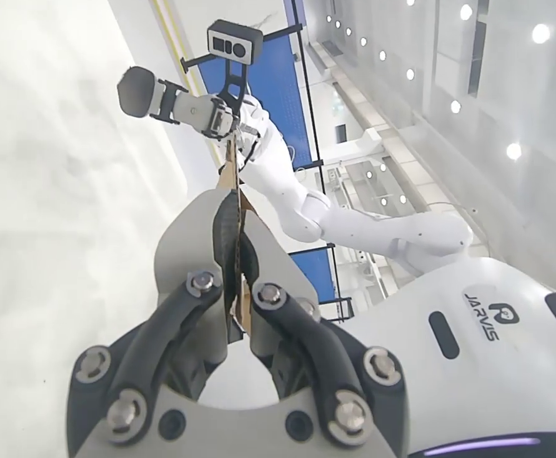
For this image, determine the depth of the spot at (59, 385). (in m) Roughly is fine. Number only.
0.29
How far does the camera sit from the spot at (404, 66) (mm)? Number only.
5854
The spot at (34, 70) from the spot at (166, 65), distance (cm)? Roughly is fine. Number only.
245
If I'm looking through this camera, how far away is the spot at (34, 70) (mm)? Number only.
309
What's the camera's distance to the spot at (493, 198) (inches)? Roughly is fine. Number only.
192
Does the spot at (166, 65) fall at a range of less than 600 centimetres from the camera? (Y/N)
Y
